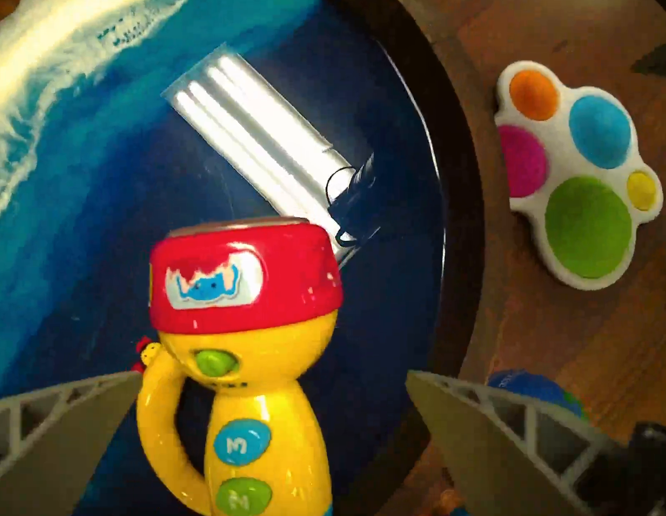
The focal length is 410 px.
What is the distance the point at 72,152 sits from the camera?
0.20 m

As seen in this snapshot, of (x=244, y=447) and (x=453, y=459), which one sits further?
(x=244, y=447)

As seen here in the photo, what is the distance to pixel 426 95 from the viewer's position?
218mm

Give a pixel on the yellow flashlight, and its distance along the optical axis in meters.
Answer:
[261, 437], 0.147 meters

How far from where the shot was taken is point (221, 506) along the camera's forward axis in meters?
0.14

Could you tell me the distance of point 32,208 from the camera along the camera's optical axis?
19.2cm

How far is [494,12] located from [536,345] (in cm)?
21.0

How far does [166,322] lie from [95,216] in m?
0.10

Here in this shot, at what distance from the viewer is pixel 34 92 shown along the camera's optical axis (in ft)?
0.65

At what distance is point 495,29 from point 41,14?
0.934 ft

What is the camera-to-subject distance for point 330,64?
225 mm

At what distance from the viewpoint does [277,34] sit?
0.22 meters

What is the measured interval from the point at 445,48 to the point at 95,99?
0.610 feet

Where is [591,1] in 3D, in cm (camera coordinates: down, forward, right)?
(-18.6, 27.3, 19.3)

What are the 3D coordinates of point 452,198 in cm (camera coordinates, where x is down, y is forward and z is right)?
(-3.2, 22.0, 6.4)

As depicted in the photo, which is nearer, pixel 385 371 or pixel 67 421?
pixel 67 421

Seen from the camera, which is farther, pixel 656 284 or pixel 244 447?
pixel 656 284

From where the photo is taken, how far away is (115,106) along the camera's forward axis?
205mm
